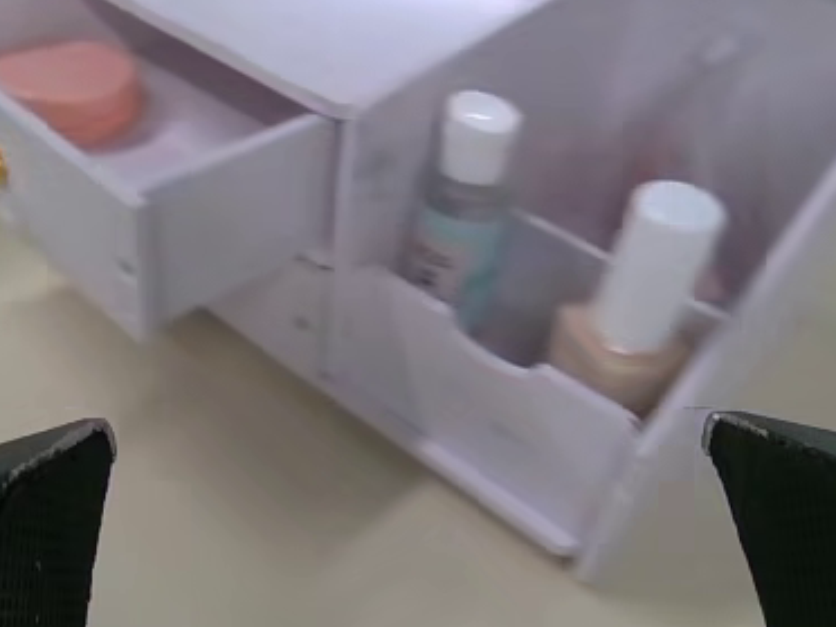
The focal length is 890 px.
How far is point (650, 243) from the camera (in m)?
0.233
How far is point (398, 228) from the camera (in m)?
0.295
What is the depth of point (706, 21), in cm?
35.5
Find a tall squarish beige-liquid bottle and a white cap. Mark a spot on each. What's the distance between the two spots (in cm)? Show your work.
Tall squarish beige-liquid bottle: at (616, 340), depth ≈ 25.3 cm
White cap: at (673, 232), depth ≈ 22.9 cm
Difference in the image plane ≈ 2.8 cm
Depth difference = 25.3 − 22.9 = 2.4 cm
Total distance = √(difference in the image plane² + depth difference²) = √(2.8² + 2.4²) = 3.7 cm
